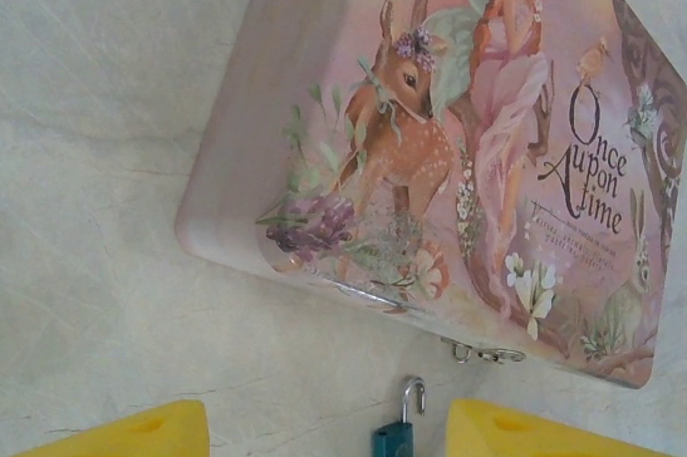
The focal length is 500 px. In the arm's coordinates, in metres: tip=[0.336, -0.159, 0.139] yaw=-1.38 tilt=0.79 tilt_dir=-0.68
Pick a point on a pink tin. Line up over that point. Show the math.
Pink tin: at (469, 151)
Where the gripper would land: (135, 340)
Gap right in the picture: about 0.083 m
Gap up in the picture: about 0.065 m
Picture right, in the arm's axes = (cos(yaw), sin(yaw)) = (cos(-1.38), sin(-1.38)) = (0.190, -0.982)
Picture up, in the arm's axes = (-sin(yaw), cos(yaw)) = (0.982, 0.190)
Move = gap right * picture right + gap up * picture up = 0.083 * (0.190, -0.982) + 0.065 * (0.982, 0.190) = (0.080, -0.069) m
Target = tip + move = (0.336, -0.159) + (0.080, -0.069) = (0.416, -0.228) m
Distance to move = sqrt(0.080^2 + (-0.069)^2) = 0.106 m
Lined up to begin with (within 0.02 m)? 0.106 >= 0.02, so no
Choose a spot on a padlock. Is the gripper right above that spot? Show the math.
Padlock: at (392, 447)
Where the gripper would land: (135, 340)
Gap right in the picture: about 0.127 m
Gap up in the picture: about -0.069 m
Picture right, in the arm's axes = (cos(yaw), sin(yaw)) = (cos(-1.38), sin(-1.38)) = (0.190, -0.982)
Picture up, in the arm's axes = (-sin(yaw), cos(yaw)) = (0.982, 0.190)
Move = gap right * picture right + gap up * picture up = 0.127 * (0.190, -0.982) + (-0.069) * (0.982, 0.190) = (-0.044, -0.138) m
Target = tip + move = (0.336, -0.159) + (-0.044, -0.138) = (0.292, -0.297) m
Distance to move = sqrt((-0.044)^2 + (-0.138)^2) = 0.145 m
Lined up (within 0.02 m)? 0.145 >= 0.02, so no
